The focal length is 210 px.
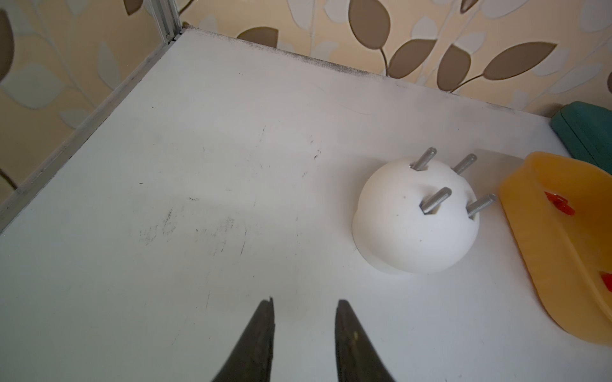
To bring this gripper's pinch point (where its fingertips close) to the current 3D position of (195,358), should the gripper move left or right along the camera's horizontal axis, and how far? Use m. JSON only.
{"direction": "left", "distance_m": 0.101}

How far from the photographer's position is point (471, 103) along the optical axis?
495mm

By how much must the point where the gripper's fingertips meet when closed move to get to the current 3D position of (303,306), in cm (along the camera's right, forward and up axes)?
(-0.2, 13.5, -6.7)

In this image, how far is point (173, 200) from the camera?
0.265 meters

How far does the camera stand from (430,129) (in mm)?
419

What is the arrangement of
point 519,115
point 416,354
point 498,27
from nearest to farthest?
1. point 416,354
2. point 498,27
3. point 519,115

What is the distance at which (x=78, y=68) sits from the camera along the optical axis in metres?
0.289

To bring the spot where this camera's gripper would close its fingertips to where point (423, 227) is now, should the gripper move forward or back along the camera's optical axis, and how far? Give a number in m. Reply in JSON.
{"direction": "forward", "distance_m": 0.090}

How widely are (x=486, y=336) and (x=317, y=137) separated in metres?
0.326

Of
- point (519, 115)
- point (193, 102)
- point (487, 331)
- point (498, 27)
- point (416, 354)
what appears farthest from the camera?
point (519, 115)

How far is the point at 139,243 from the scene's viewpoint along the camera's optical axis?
0.770ft

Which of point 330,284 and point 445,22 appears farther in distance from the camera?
point 445,22

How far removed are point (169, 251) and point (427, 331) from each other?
0.980 ft

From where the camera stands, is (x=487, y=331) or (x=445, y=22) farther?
(x=445, y=22)

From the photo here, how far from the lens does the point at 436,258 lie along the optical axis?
19.5cm

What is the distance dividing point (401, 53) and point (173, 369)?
62.1cm

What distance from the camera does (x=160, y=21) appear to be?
17.78 inches

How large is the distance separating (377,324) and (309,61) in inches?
18.98

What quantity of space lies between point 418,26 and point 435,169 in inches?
15.45

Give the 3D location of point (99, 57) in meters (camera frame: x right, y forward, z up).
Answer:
(-0.304, 0.314, 0.184)

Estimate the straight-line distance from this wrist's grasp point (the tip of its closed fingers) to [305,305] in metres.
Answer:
0.151

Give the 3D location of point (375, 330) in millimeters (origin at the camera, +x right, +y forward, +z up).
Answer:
(75, 229, -142)

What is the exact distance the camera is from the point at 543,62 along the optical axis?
452 mm

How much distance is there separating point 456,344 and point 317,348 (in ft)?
0.515

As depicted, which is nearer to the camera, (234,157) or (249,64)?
(234,157)

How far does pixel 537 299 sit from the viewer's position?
0.278 meters

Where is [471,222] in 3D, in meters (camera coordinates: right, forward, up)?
(0.149, 0.190, -0.027)
